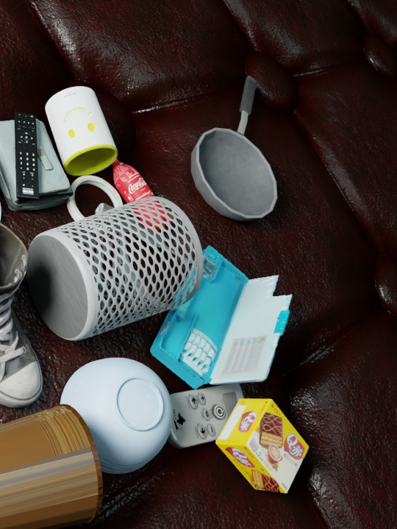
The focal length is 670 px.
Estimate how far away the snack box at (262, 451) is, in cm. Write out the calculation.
Endpoints: (233, 409), (294, 479)
Physical size: about 12.9 cm
Apparent size = sqrt((294 - 233)^2 + (479 - 409)^2) = 93 px
Distance from the camera = focal length * physical size / apparent size = 670 * 12.9 / 93 = 92.9 cm
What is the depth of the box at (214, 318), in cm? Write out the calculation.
Endpoints: (243, 273), (192, 388)
Physical size: about 18.6 cm
Apparent size = sqrt((243 - 192)^2 + (388 - 273)^2) = 126 px
Distance from the camera = focal length * physical size / apparent size = 670 * 18.6 / 126 = 98.9 cm
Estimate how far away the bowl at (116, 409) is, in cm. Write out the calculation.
Endpoints: (90, 362), (151, 460)
Physical size: about 14.6 cm
Apparent size = sqrt((151 - 90)^2 + (460 - 362)^2) = 115 px
Distance from the camera = focal length * physical size / apparent size = 670 * 14.6 / 115 = 85.1 cm
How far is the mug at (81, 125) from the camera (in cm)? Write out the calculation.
Endpoints: (63, 89), (96, 173)
Physical size: about 13.4 cm
Apparent size = sqrt((96 - 63)^2 + (173 - 89)^2) = 90 px
Distance from the camera = focal length * physical size / apparent size = 670 * 13.4 / 90 = 99.8 cm
